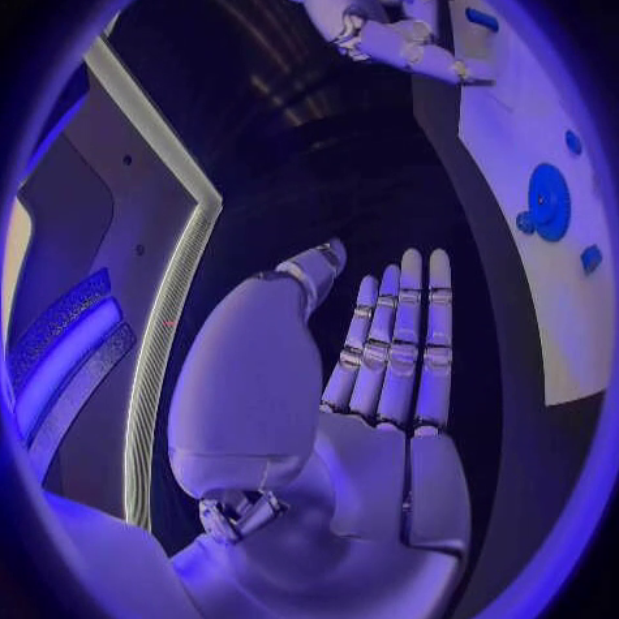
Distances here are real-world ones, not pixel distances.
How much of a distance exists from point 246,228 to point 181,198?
2.367ft

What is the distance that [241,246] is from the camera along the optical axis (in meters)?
1.11

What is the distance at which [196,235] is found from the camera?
52.18 inches

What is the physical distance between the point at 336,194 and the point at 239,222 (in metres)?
0.77

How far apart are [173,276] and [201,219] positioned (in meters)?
0.49

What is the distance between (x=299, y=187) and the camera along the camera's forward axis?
1.04 m

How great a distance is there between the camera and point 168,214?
1.09 metres

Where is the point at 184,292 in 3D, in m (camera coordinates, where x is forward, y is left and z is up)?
(1.267, 1.048, 0.113)

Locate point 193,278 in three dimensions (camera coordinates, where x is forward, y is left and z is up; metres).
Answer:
(1.310, 0.984, 0.212)

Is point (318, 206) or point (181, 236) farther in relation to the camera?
point (181, 236)

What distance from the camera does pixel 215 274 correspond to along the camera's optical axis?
1153 millimetres

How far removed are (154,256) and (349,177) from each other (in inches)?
57.61

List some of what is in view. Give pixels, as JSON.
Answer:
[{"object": "gear", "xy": [549, 200]}, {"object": "board", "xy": [558, 323]}]

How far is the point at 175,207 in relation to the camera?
113.2cm

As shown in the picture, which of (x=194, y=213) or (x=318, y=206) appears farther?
(x=194, y=213)

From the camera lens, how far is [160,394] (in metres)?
1.08

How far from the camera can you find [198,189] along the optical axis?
50.17 inches
